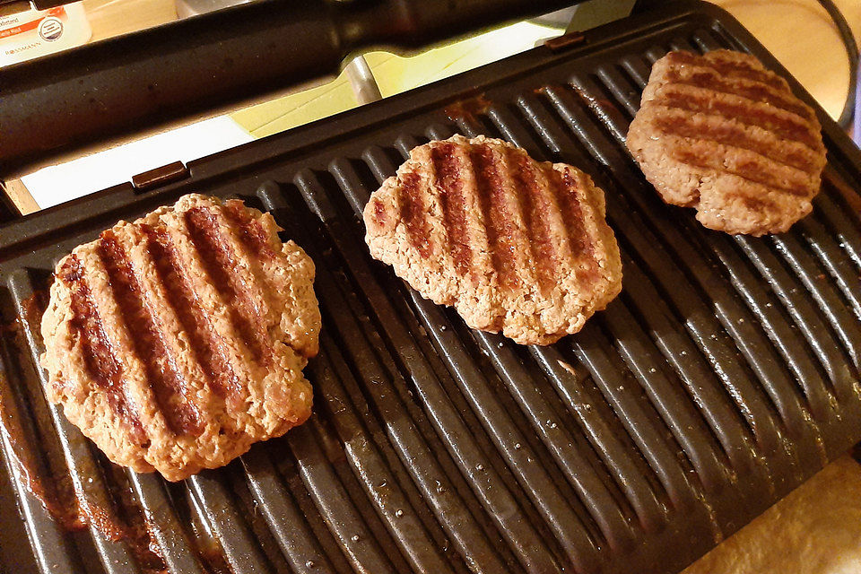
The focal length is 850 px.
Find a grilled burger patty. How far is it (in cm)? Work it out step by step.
Position in the image: (184, 337)
Edges: (68, 418), (300, 248)
Size in the image = sqrt((300 - 68)**2 + (418 - 248)**2) = 288 px
Physical size ~ 9.8 cm
Distance from the camera = focal length * physical size / size in the image = 850 * 9.8 / 288 = 28.9 cm
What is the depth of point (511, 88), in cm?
36.7
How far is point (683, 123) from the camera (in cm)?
35.0
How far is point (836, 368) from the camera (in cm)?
33.3
